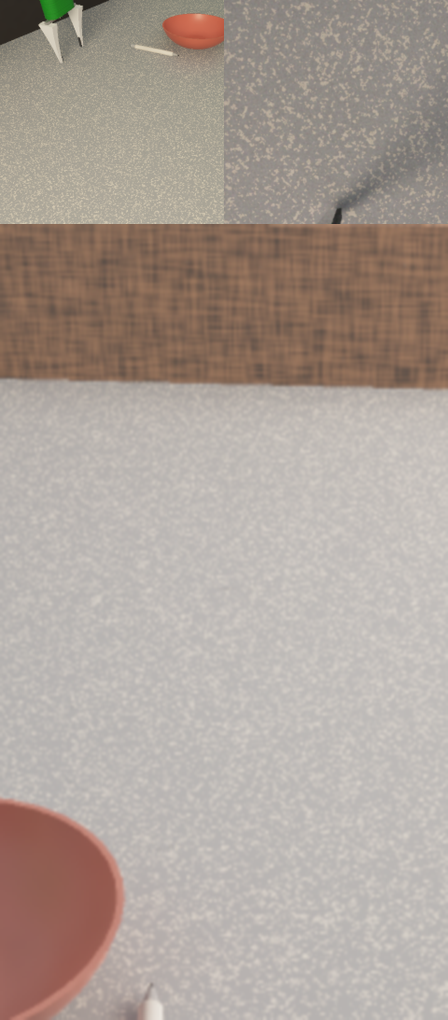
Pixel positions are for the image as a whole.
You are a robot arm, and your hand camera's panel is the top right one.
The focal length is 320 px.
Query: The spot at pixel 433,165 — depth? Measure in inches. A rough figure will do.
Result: Maybe 6in.
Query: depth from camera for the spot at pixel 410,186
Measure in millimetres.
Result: The spot at pixel 410,186 sits about 151mm away.
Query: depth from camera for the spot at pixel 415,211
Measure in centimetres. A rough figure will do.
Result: 15cm or so.
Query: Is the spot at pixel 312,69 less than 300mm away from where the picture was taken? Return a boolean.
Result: true
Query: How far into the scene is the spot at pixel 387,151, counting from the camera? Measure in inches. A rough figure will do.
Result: 6in.
